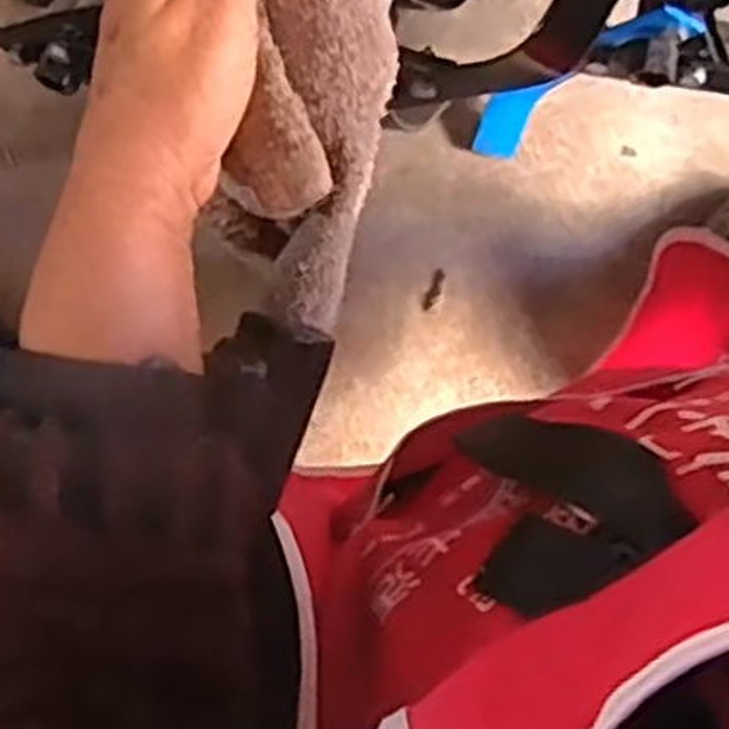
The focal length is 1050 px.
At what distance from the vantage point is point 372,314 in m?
0.89

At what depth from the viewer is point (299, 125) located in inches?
14.94

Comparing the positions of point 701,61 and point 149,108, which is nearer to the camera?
point 149,108

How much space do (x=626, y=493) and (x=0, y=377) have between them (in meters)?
0.20

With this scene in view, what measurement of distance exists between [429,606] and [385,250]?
544mm

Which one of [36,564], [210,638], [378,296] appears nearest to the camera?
[36,564]

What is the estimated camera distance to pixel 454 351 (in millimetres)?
899

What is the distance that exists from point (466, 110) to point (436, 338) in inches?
8.03

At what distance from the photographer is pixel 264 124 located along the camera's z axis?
379mm

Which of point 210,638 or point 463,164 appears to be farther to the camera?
point 463,164

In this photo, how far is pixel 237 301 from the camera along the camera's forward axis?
539 millimetres

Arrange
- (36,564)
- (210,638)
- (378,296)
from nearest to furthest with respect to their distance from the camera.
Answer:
(36,564) < (210,638) < (378,296)

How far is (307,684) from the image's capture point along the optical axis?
43.2 centimetres

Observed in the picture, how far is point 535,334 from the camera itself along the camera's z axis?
919 millimetres

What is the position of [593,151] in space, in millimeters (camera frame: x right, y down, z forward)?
(202, -191, 943)

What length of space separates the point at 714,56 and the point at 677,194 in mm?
187

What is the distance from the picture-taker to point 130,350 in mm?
335

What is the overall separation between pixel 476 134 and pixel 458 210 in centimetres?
7.4

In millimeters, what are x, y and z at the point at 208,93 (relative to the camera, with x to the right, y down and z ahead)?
(-51, -88, 332)

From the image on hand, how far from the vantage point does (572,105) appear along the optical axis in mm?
950

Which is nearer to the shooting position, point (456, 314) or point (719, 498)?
point (719, 498)

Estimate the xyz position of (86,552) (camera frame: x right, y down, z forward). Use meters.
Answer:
(-0.082, 0.055, 0.311)

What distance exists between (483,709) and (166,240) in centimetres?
17.1
